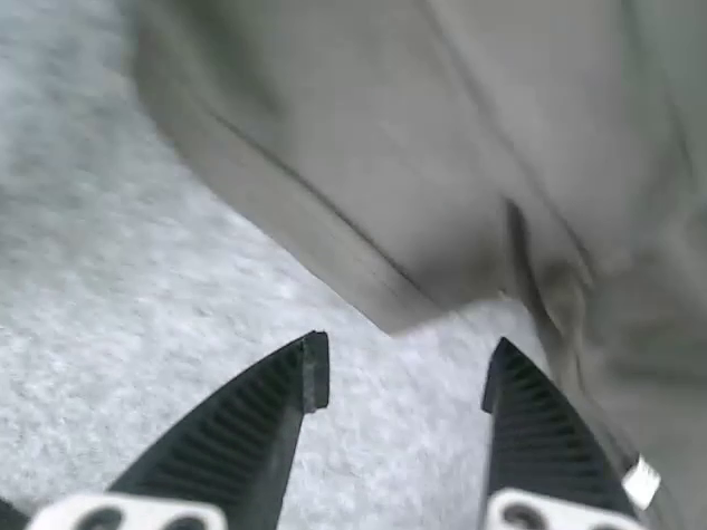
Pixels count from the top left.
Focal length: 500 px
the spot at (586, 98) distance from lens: 0.13 m
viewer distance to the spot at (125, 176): 0.15 m
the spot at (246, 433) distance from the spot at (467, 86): 0.10 m
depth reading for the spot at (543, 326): 0.16 m
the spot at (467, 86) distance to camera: 0.13 m
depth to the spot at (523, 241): 0.15 m
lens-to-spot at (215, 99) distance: 0.14 m
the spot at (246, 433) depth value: 0.09 m
